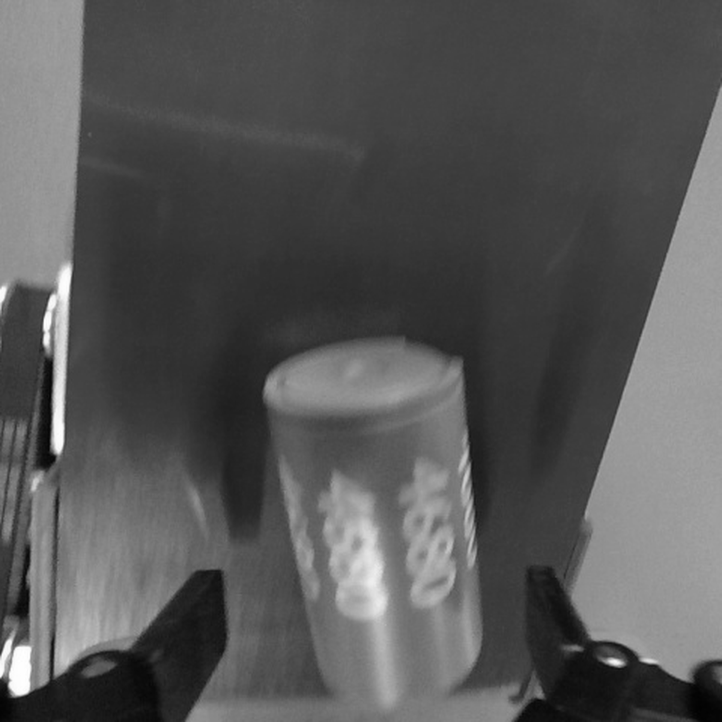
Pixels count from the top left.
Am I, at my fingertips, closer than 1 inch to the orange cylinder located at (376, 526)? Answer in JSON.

{"value": false}

